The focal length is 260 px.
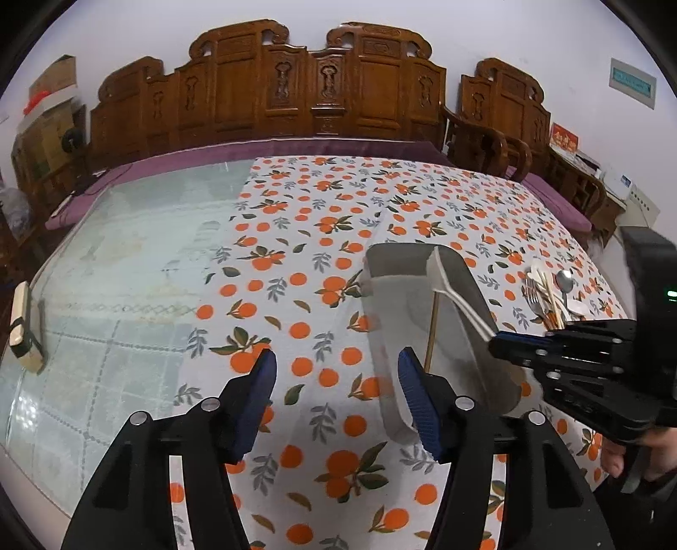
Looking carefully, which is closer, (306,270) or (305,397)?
(305,397)

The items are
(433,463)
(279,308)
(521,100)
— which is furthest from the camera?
(521,100)

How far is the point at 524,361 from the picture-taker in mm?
146

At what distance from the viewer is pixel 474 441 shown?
0.06m

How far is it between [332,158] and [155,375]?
600 millimetres

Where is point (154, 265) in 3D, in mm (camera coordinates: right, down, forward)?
(-288, -35, 333)

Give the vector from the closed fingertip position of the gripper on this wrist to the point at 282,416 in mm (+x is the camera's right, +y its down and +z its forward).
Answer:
(-49, 81, 80)

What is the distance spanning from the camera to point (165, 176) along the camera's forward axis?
555 millimetres

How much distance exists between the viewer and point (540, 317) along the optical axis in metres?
0.30

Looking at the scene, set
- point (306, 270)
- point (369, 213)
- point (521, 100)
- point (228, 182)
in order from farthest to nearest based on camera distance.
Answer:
point (521, 100) → point (228, 182) → point (369, 213) → point (306, 270)

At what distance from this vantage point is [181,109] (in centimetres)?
92.9

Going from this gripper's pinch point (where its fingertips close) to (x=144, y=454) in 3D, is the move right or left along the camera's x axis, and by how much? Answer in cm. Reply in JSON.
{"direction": "left", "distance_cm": 5.2}

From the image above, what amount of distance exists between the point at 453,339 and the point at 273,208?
1.152 feet

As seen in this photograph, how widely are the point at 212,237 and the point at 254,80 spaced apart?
1.08 metres

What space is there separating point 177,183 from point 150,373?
0.50m

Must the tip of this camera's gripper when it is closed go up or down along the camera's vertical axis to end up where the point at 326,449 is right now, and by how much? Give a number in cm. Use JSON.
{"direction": "down", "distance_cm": 10.4}

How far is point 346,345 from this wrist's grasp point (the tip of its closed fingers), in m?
0.14

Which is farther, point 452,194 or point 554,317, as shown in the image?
point 452,194

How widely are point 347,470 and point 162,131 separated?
5.217 feet

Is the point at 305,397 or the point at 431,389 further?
the point at 305,397

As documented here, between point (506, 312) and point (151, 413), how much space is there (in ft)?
1.47

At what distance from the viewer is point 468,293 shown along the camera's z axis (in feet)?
0.90

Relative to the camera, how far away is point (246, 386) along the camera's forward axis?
0.09m

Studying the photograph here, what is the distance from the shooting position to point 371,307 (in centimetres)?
27.7

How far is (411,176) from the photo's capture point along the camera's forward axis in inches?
22.17

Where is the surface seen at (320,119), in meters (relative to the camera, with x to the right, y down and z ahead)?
(-0.086, -0.807, 1.061)

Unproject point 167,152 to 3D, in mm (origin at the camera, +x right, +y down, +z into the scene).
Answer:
(-924, -736, 1048)
